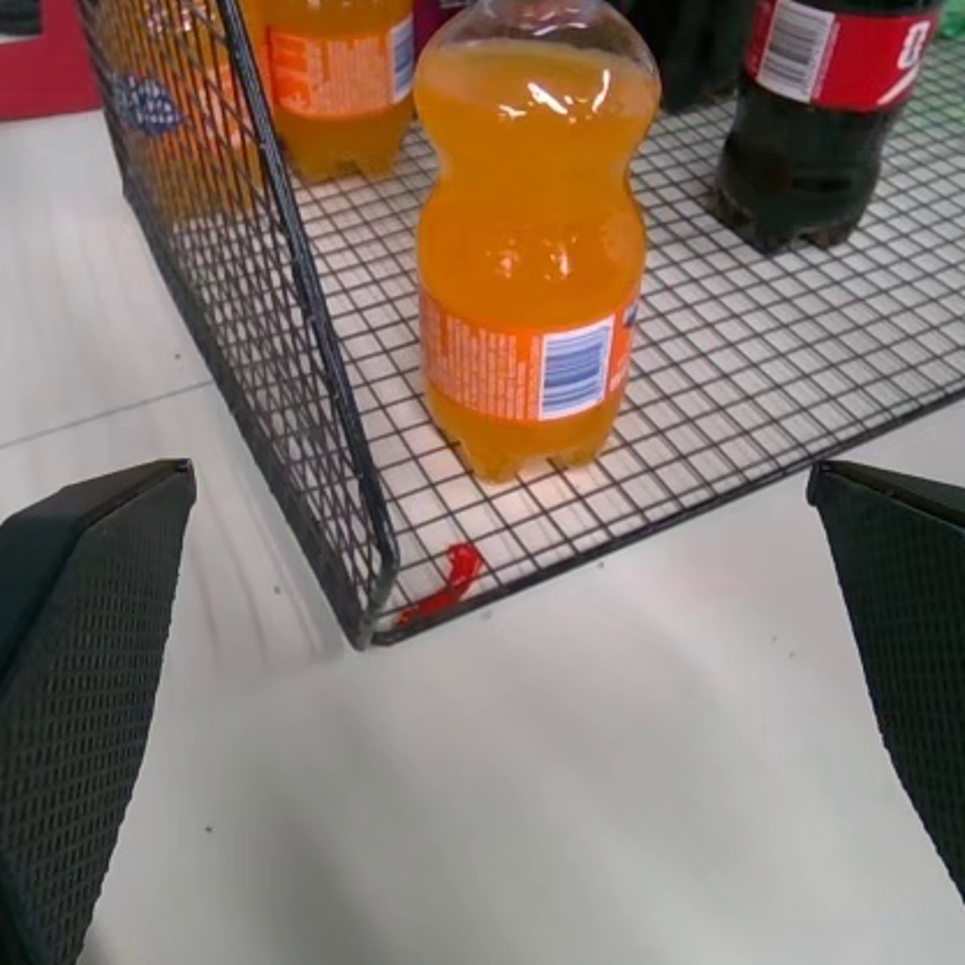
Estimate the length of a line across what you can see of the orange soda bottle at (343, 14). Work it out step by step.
Actual span ≈ 5.6 cm
Edges: (266, 19), (409, 10)
Span in pixels = √((409 − 266)² + (19 − 10)²) = 143 px
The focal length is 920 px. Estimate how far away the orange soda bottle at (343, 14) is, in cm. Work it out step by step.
Depth = focal length × actual span ÷ span in pixels = 920 × 5.6 ÷ 143 = 36.0 cm
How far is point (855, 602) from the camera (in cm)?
9.5
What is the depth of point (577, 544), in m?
0.269
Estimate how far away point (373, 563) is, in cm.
19.5
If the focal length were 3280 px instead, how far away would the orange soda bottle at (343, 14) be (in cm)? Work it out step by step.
Depth = focal length × actual span ÷ span in pixels = 3280 × 5.6 ÷ 143 = 128.4 cm
